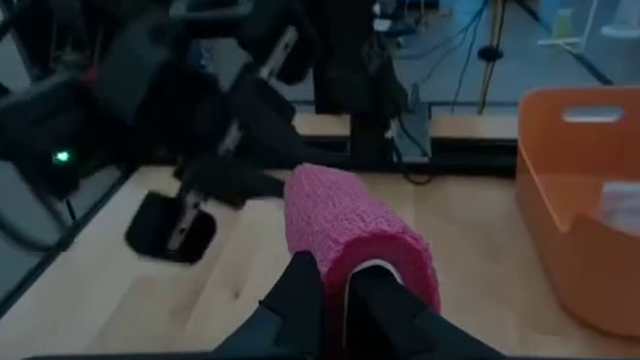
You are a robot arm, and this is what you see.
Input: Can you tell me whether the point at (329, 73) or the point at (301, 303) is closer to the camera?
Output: The point at (301, 303)
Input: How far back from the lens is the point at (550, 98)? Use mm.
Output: Around 515 mm
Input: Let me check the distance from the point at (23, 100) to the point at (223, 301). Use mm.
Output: Around 259 mm
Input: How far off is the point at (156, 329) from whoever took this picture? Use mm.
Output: Around 400 mm
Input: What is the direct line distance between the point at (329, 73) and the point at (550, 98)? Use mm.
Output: Around 258 mm
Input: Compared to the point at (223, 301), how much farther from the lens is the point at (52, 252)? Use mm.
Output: Around 76 mm
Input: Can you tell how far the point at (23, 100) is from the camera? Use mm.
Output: Around 253 mm
